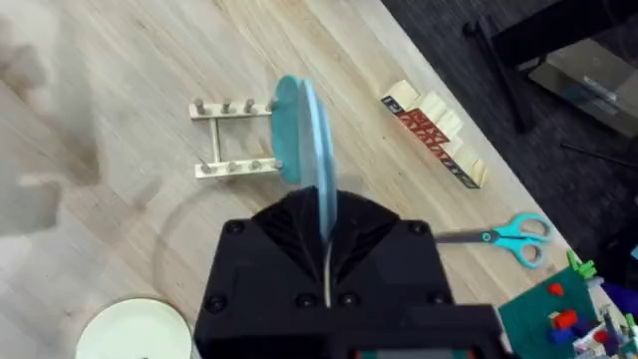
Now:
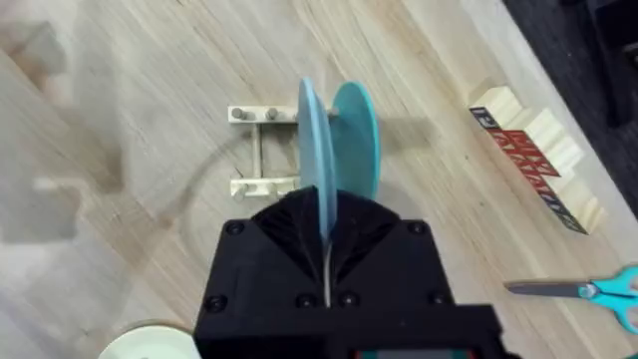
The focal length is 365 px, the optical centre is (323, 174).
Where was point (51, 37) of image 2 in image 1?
[33, 57]
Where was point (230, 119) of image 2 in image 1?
[191, 115]
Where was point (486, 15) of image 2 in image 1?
[385, 30]
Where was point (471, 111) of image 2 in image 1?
[382, 101]
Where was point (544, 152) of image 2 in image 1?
[435, 123]
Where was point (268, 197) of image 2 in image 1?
[227, 177]
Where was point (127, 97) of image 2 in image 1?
[101, 103]
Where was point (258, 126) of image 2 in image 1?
[215, 120]
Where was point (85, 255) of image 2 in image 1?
[67, 242]
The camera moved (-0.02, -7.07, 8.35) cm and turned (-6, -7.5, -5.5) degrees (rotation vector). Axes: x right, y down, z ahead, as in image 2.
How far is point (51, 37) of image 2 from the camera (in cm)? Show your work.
In image 1: (33, 57)
Lens distortion: small
Without the rotation = (33, 57) rotated by (6, 7.5, 5.5) degrees = (107, 1)
Disparity in x = 107 - 51 = 56 px
Pixels from centre = 107 - 323 = -216 px
Depth = (focal length * move right - pixels from centre * move ahead) / disparity = (365 * (-0.02) - (-216) * 8.35) / 56 = (-7.3 - (-1803.6)) / 56 = 1796.3 / 56 = 32.1 cm
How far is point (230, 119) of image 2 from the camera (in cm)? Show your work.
In image 1: (191, 115)
Lens distortion: small
Without the rotation = (191, 115) rotated by (6, 7.5, 5.5) degrees = (248, 68)
Disparity in y = 68 - 119 = -51 px
Pixels from centre = 68 - 174 = -106 px
Depth = (focal length * move down - pixels from centre * move ahead) / disparity = (365 * (-7.07) - (-106) * 8.35) / (-51) = (-2580.55 - (-885.1)) / (-51) = -1695.45 / (-51) = 33.2 cm
